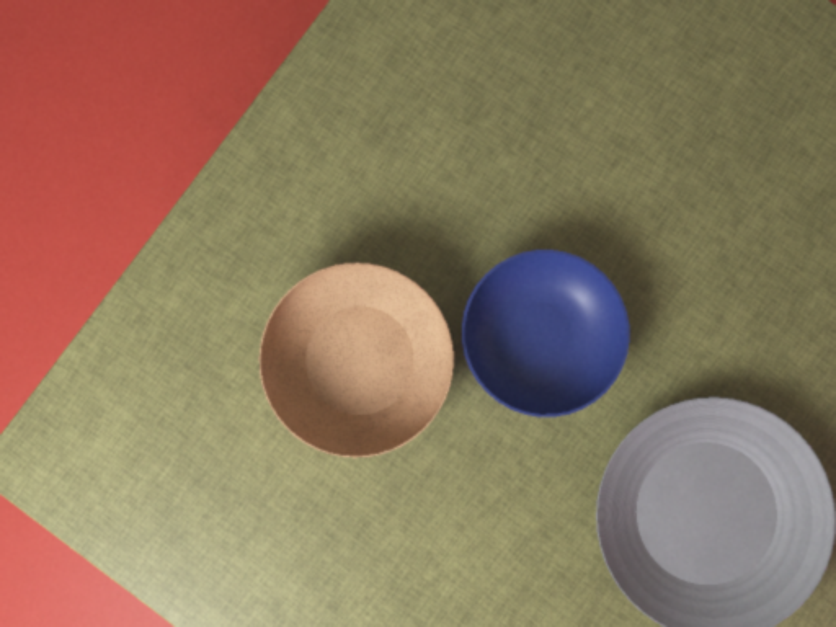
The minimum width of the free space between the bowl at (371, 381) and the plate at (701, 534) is 18.4 centimeters.
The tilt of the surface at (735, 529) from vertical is 90 deg.
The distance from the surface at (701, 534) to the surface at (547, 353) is 25.2 centimeters.
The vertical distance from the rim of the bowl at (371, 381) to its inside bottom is 5.5 centimeters.
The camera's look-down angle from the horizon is 86 deg.
